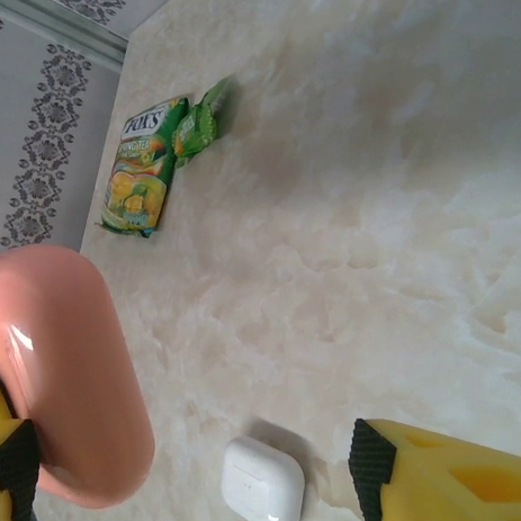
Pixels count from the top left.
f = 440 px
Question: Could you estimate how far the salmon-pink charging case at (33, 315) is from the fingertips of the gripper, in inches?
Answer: 1.7 in.

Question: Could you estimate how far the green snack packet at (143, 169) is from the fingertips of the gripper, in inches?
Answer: 16.1 in.

